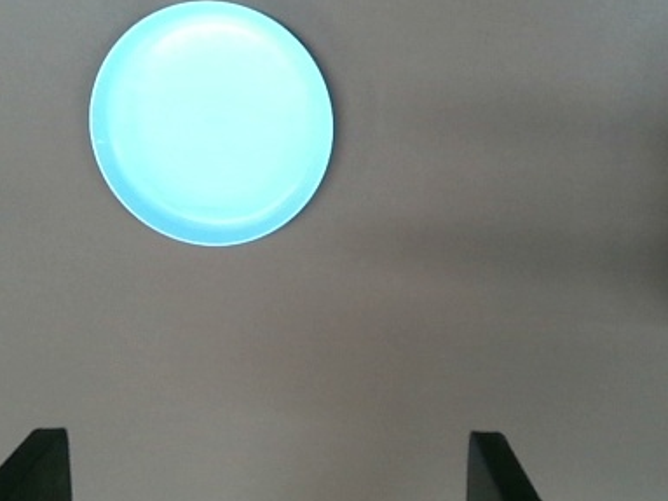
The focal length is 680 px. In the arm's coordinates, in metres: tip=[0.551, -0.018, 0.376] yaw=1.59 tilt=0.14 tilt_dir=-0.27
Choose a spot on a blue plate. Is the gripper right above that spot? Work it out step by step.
Blue plate: pixel (213, 124)
Going straight down, the gripper lands at: (315, 189)
Error right in the picture ~ -0.078 m
Error up in the picture ~ 0.050 m
Picture right, in the arm's axes = (cos(yaw), sin(yaw)) = (cos(1.59), sin(1.59)) = (-0.019, 1.000)
Picture up, in the arm's axes = (-sin(yaw), cos(yaw)) = (-1.000, -0.019)
Move = error right * picture right + error up * picture up = -0.078 * (-0.019, 1.000) + 0.050 * (-1.000, -0.019) = (-0.049, -0.079) m
New position = tip + move = (0.551, -0.018) + (-0.049, -0.079) = (0.502, -0.097) m
Length of the move = sqrt((-0.049)**2 + (-0.079)**2) = 0.093 m
Lined up (within 0.02 m)? 0.093 >= 0.02, so no
